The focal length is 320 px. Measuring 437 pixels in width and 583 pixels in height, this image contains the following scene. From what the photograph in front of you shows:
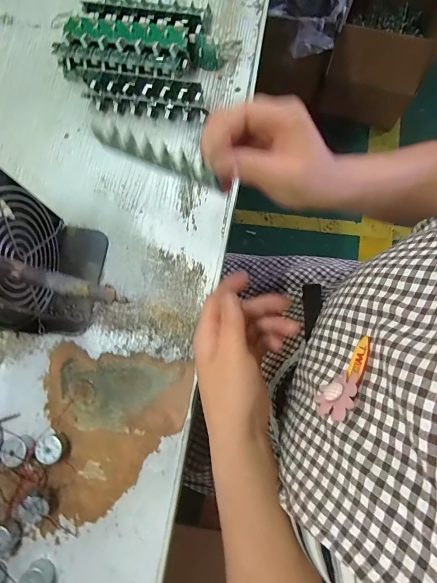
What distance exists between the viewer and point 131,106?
35.2 centimetres

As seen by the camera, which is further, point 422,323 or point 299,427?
point 299,427

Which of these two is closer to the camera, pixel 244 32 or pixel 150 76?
pixel 150 76

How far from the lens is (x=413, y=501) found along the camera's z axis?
0.165 metres

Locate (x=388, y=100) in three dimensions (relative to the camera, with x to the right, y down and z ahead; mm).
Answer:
(548, -616, 1032)

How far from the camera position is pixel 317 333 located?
281 millimetres

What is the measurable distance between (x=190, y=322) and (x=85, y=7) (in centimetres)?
37.6

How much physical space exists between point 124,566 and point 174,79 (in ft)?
1.536

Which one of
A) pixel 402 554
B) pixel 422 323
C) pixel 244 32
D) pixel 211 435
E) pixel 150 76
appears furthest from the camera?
pixel 244 32

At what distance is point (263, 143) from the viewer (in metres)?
0.239

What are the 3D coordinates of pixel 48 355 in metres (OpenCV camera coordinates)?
(-0.167, 0.063, 0.313)

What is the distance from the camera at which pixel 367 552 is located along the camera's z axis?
0.173 metres

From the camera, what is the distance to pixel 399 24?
105.1cm

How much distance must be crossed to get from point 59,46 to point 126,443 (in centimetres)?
41.7

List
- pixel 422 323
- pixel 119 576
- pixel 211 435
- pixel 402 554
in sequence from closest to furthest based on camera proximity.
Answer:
pixel 402 554 → pixel 422 323 → pixel 211 435 → pixel 119 576

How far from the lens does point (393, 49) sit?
87.8cm

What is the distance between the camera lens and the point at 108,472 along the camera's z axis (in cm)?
29.0

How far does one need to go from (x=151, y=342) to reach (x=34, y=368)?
0.117 m

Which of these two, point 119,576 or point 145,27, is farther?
point 145,27

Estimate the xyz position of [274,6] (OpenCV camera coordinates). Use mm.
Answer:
(174, -886, 997)

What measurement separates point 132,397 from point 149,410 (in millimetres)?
20

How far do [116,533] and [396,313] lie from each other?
29.3cm

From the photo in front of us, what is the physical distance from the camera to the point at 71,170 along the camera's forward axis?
35.4 centimetres
